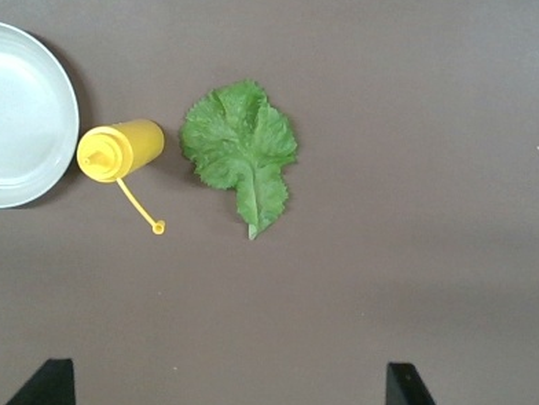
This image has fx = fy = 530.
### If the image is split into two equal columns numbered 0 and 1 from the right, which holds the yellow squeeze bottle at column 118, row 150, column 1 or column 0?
column 1

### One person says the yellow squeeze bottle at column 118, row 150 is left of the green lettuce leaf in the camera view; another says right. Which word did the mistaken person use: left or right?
right

